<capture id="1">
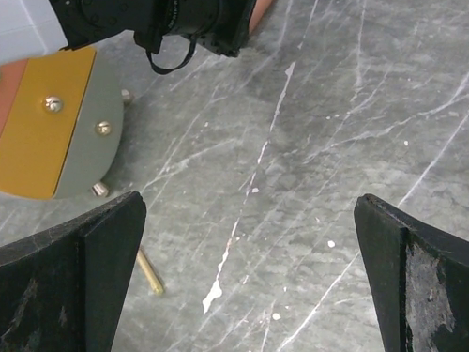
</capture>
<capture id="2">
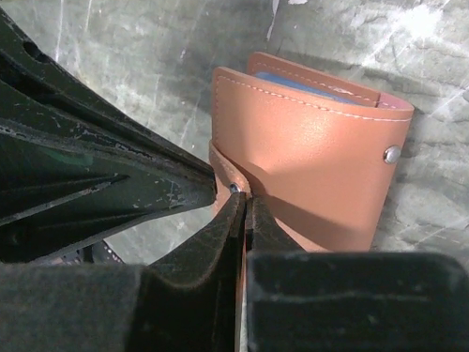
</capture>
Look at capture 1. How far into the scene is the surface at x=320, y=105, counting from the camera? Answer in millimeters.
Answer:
434
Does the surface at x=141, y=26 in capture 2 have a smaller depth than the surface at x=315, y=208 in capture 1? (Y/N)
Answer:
Y.
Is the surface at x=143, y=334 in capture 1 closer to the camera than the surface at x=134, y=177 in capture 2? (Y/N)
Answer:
N.
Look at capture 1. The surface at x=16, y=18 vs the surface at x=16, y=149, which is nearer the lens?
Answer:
surface at x=16, y=18
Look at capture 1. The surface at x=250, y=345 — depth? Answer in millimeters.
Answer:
394
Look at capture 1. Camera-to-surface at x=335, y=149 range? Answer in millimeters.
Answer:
409
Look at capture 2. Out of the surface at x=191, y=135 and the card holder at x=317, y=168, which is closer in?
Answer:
card holder at x=317, y=168
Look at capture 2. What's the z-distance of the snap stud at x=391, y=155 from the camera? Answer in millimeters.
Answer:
116
